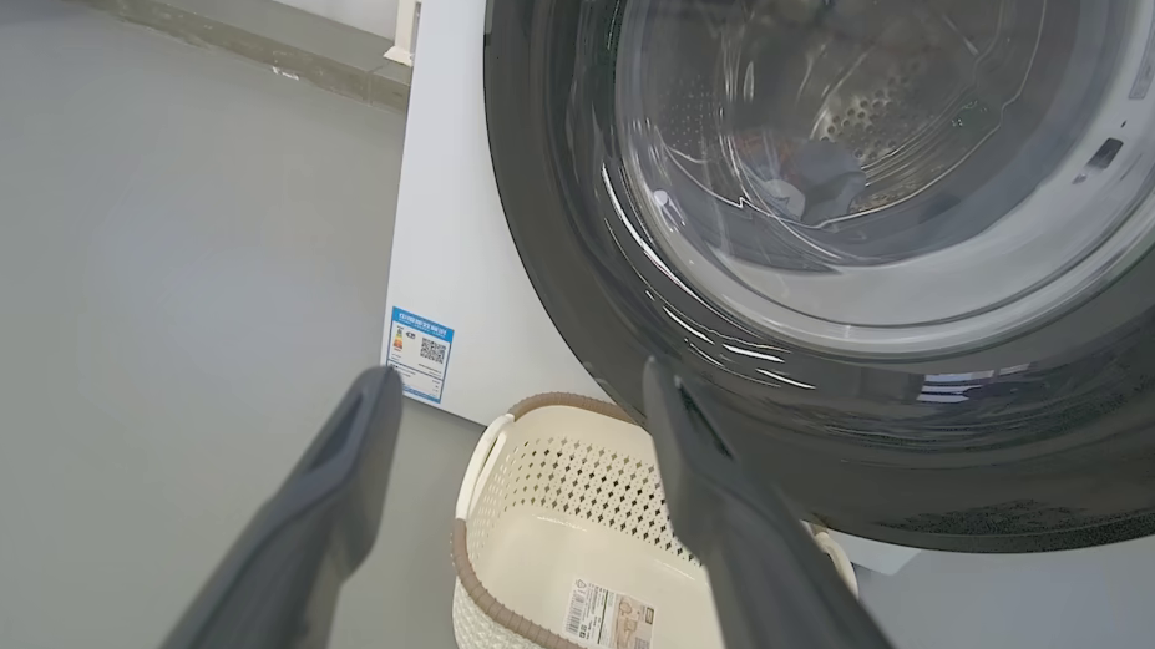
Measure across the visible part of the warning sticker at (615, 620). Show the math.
Real size ≈ 7.6 cm
Edge pixels: (568, 605), (652, 632)
Size in pixels = sqrt((652 - 568)^2 + (632 - 605)^2) = 88 px
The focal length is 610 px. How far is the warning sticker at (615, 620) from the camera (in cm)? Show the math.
Depth = focal length * real size / size in pixels = 610 * 7.6 / 88 = 52.7 cm
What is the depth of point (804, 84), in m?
0.42
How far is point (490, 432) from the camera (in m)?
0.48
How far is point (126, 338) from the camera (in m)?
0.65
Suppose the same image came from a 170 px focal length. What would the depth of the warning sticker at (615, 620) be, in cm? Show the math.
Depth = focal length * real size / size in pixels = 170 * 7.6 / 88 = 14.7 cm
